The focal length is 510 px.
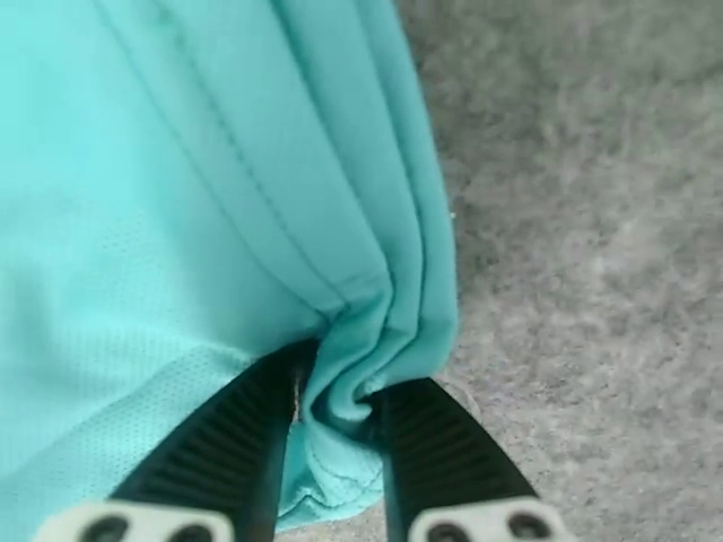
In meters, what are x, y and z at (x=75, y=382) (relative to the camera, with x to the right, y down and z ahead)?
(-0.068, 0.028, 0.125)

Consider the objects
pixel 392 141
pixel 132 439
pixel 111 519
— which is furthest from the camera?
pixel 132 439

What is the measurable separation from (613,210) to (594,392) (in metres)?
0.056

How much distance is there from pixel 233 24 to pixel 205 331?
6.7 centimetres

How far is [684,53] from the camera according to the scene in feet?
0.293

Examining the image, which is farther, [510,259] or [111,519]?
[510,259]

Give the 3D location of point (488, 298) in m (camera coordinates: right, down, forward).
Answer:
(0.031, 0.008, 0.119)

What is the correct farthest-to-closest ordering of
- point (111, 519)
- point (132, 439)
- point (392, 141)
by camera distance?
point (132, 439), point (392, 141), point (111, 519)

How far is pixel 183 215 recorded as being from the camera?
0.109 meters

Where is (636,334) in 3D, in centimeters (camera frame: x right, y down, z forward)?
(6.8, 1.7, 12.6)

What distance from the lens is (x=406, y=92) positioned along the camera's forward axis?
0.091m

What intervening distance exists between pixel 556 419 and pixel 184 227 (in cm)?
11.1

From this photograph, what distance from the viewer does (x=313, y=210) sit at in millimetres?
105

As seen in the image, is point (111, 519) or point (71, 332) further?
point (71, 332)

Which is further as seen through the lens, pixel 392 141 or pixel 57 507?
pixel 57 507

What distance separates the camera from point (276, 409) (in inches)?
4.17

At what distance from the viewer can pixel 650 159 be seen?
100 millimetres

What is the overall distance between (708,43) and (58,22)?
0.374 feet

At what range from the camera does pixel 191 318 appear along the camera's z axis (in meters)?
0.120

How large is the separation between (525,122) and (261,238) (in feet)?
0.190

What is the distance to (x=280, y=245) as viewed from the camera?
0.111 m

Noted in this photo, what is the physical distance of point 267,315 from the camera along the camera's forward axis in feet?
0.394

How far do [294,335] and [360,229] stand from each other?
0.034 m
